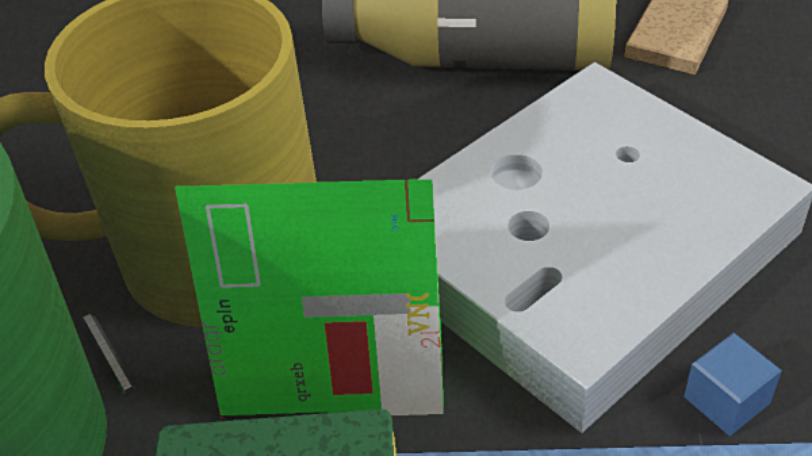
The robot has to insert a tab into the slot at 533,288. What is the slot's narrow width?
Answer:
9 millimeters
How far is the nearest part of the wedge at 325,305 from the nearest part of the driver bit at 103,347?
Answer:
29 millimeters
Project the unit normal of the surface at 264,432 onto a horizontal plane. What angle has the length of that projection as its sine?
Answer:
0 degrees
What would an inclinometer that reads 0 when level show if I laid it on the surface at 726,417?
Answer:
90 degrees
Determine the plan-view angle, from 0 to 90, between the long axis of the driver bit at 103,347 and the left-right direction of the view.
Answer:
58 degrees
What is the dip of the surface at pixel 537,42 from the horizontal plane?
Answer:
87 degrees
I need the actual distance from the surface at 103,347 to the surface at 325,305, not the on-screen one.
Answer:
91 millimeters
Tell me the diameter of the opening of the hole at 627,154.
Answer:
9 millimeters
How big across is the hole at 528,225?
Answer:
15 millimeters
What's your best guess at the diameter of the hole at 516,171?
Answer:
19 millimeters
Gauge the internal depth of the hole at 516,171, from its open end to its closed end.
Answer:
8 millimeters
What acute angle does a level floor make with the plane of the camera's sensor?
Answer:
45 degrees
